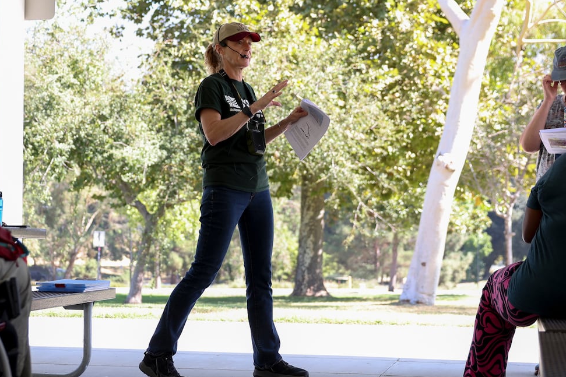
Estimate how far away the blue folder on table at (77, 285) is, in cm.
426.6
